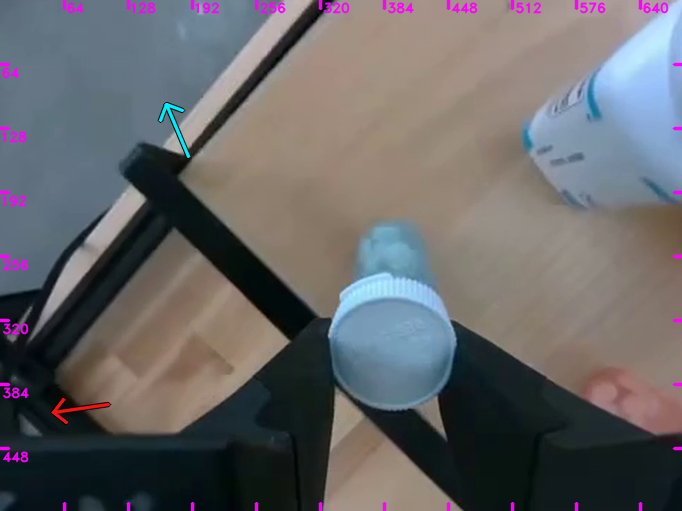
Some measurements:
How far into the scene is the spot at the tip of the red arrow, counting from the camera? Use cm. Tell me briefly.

Somewhere near 31.9 centimeters.

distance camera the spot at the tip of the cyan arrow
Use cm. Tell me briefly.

It's 112.1 centimeters away.

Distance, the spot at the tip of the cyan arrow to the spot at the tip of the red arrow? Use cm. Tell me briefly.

My estimate is 96.0 centimeters.

